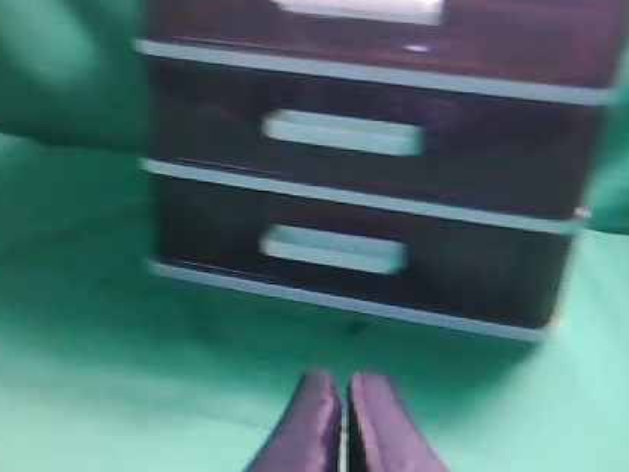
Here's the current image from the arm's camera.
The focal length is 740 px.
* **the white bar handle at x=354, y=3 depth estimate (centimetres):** 43.6
